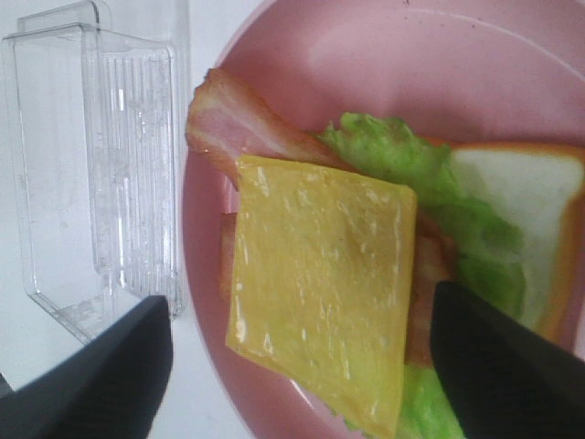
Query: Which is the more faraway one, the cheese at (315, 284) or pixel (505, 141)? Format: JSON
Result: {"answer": "cheese at (315, 284)"}
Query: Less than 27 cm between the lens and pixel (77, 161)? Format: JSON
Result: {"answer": false}
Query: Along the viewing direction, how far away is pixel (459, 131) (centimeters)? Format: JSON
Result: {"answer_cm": 15.1}
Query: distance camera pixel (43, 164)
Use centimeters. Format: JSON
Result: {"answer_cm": 35.8}
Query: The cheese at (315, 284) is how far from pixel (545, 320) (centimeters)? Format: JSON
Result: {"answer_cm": 7.2}
